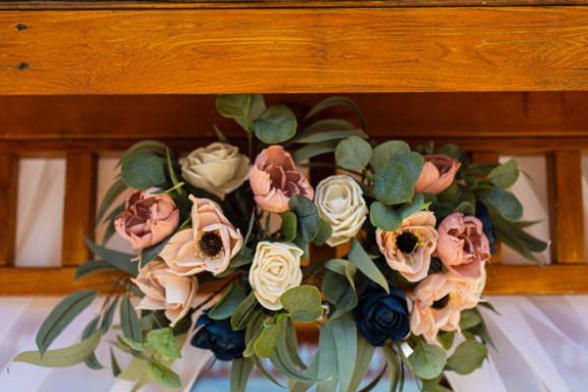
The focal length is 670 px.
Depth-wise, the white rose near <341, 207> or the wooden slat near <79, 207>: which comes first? white rose
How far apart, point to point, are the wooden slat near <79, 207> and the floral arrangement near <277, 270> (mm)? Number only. 334
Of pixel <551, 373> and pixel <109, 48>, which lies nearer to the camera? pixel <109, 48>
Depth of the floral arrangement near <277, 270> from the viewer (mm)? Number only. 675
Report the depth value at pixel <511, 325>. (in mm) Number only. 840
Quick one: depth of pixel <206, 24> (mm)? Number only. 656
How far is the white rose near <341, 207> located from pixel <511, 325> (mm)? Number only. 295
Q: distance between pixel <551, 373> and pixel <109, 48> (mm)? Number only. 622
